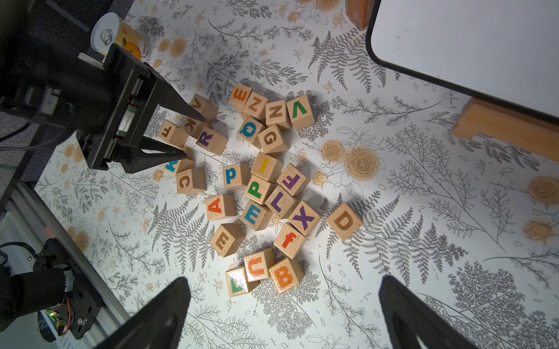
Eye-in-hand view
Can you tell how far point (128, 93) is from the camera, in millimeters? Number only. 173
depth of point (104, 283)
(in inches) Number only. 13.9
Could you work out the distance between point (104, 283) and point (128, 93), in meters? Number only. 0.360
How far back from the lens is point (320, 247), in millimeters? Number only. 251
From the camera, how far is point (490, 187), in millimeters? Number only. 210
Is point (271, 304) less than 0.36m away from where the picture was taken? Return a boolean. True
